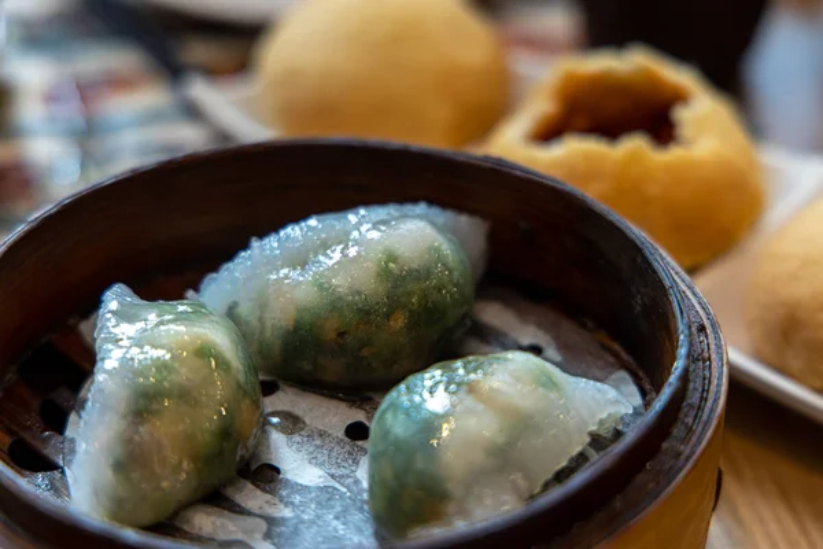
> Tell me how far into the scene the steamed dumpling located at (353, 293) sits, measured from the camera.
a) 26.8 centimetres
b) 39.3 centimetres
a
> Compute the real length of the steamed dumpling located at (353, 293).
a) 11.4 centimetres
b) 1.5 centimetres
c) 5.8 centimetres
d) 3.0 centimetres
c
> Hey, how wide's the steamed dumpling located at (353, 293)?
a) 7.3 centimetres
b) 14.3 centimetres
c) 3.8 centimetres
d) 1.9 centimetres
c
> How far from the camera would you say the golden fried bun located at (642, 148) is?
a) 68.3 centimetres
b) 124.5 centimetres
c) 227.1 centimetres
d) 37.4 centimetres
d
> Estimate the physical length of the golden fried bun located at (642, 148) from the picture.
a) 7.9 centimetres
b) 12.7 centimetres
a
